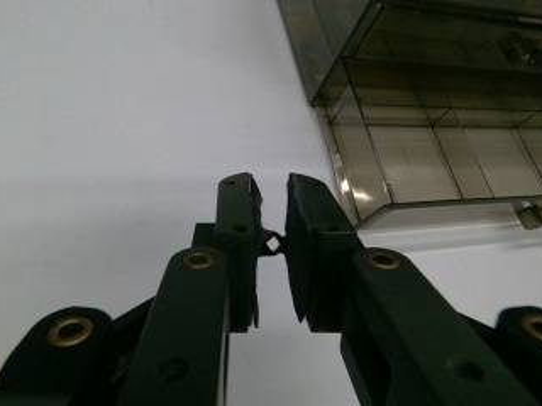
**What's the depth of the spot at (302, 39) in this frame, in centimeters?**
about 22.3 centimeters

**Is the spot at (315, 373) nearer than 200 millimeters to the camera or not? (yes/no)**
yes

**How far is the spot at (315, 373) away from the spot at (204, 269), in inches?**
about 4.1 inches

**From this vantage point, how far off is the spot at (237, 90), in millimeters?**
about 209 millimeters

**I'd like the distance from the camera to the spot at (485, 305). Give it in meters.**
about 0.193 meters

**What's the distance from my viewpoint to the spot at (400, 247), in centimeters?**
about 19.3 centimeters

